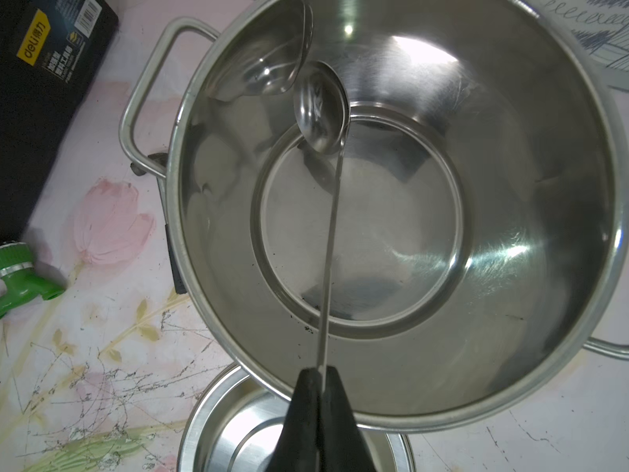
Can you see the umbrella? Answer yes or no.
no
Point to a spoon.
(322,109)
